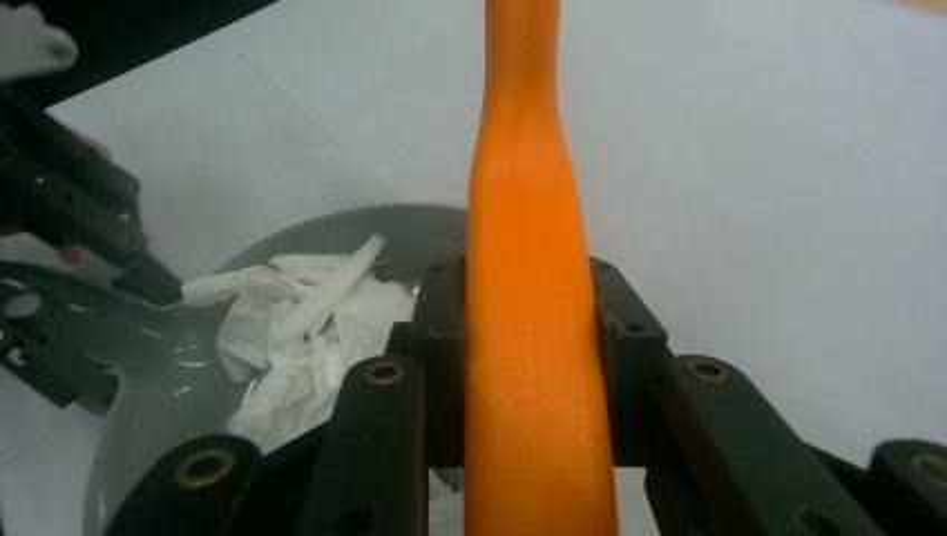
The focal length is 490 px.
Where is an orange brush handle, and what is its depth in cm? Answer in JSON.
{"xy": [537, 443], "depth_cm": 7.3}
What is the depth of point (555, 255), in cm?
9.2
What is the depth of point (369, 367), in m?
0.073
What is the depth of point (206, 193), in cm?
26.3
